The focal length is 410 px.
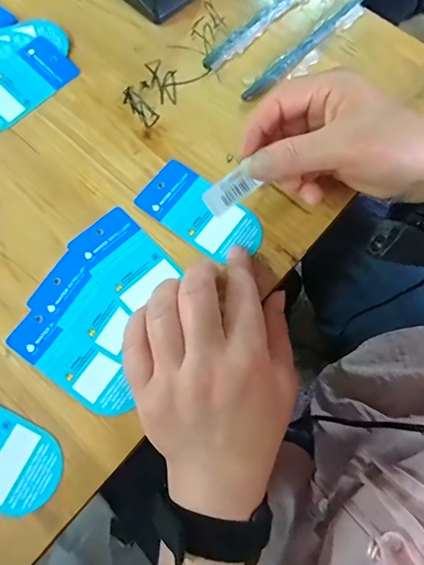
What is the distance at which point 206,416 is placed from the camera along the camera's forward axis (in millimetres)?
228

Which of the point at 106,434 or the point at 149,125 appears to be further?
the point at 149,125

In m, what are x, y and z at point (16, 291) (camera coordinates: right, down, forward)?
(-0.132, 0.005, 0.283)

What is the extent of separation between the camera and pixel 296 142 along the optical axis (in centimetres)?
24.2

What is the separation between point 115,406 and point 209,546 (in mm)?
95

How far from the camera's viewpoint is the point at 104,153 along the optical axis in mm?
311

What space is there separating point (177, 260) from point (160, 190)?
2.24 inches

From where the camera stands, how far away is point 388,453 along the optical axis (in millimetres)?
372

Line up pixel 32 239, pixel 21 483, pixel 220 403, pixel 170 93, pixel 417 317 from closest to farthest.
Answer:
pixel 220 403
pixel 21 483
pixel 32 239
pixel 170 93
pixel 417 317

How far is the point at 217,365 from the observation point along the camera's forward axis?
229mm

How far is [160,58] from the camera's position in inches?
13.12

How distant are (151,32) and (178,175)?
0.481ft

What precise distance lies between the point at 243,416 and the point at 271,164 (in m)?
0.15

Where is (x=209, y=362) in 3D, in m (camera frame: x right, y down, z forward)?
(-0.001, 0.043, 0.229)

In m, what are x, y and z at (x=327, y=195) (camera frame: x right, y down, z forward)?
(0.086, -0.065, 0.293)

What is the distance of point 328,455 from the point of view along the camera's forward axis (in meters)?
0.44

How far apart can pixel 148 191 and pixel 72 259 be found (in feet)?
0.24

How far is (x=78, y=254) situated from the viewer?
0.943 feet

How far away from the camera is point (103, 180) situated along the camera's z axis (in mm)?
304

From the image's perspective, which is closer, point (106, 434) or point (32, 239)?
point (106, 434)

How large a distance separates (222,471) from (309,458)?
0.25 m

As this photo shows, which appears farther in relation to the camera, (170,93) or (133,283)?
(170,93)

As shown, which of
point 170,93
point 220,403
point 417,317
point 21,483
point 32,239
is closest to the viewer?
point 220,403
